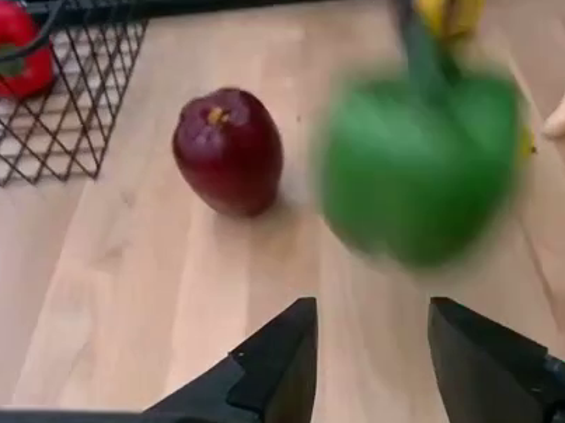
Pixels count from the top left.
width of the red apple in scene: 7 cm
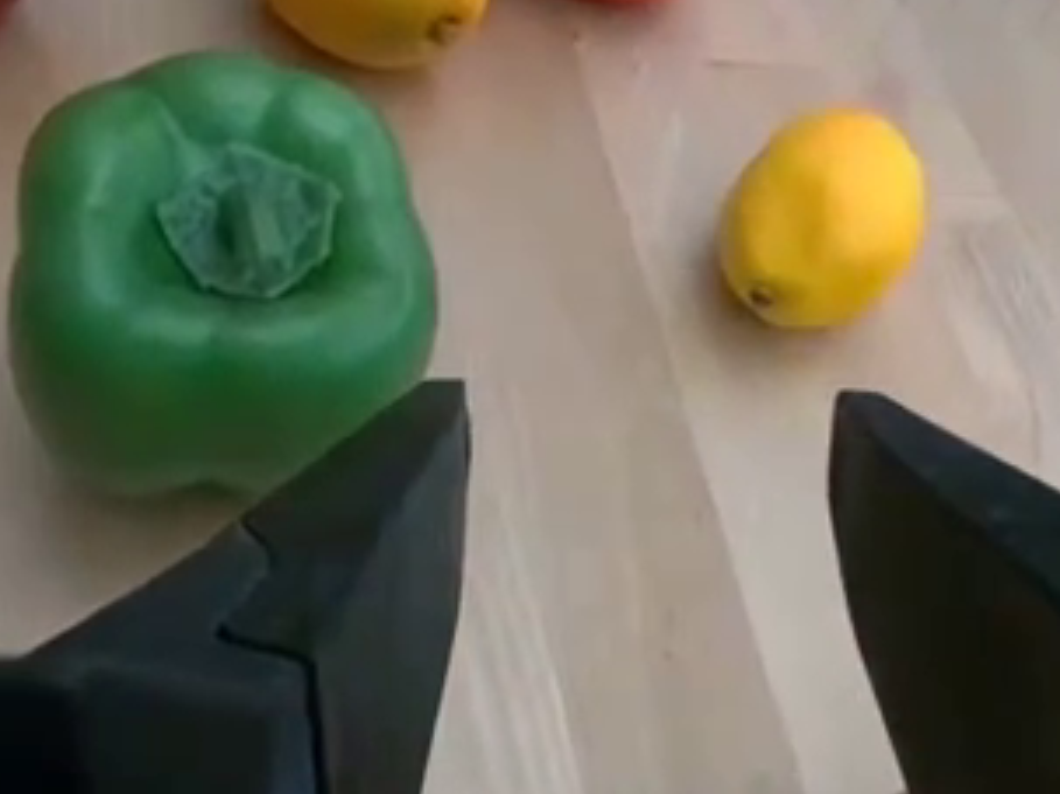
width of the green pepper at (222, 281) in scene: 7 cm
